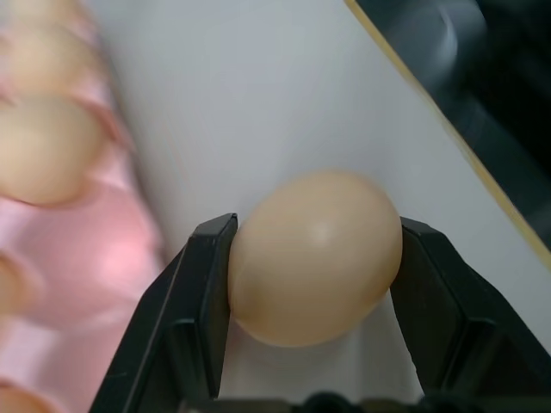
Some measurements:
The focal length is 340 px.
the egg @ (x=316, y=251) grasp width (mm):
49
